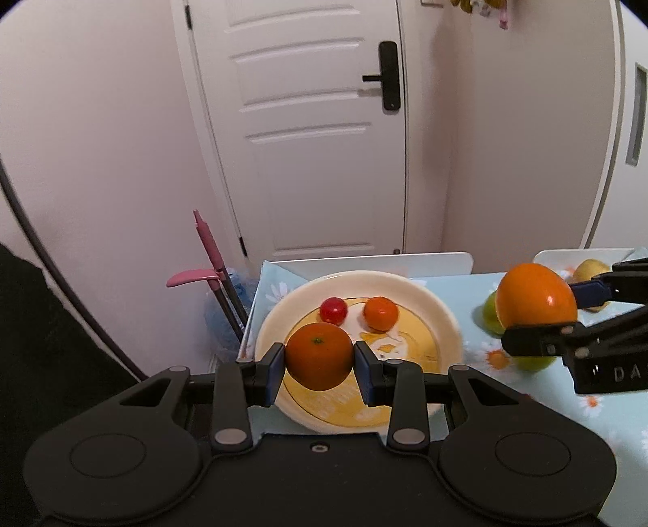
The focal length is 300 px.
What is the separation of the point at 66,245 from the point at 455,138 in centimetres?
128.9

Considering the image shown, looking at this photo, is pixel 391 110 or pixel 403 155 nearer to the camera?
pixel 391 110

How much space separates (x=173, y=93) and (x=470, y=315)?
1.13 meters

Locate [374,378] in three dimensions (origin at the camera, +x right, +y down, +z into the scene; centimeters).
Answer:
(1.9, 3.5, 10.3)

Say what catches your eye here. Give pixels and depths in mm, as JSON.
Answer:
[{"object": "white door", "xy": [308, 134], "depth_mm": 1074}, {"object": "small mandarin", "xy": [319, 356], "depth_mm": 136}, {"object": "cherry tomato", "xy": [333, 310], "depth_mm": 320}, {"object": "cream bowl", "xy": [442, 316], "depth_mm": 297}]

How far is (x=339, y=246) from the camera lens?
1.42 m

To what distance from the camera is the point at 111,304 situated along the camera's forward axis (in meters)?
0.62

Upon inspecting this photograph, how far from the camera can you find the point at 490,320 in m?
0.29

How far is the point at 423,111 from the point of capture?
97.5cm

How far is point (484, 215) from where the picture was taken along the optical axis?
86.4 cm

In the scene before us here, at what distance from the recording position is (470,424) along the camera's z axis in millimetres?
61

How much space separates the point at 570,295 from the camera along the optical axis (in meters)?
0.14

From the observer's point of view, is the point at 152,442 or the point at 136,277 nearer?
the point at 152,442

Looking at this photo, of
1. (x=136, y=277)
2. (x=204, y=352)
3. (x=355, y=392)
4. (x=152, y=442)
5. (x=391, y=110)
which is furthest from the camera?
(x=204, y=352)

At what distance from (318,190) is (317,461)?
49.16 inches

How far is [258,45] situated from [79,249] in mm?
909

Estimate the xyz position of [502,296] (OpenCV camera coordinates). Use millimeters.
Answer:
(111, 9, 160)

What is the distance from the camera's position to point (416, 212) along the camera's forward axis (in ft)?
4.18
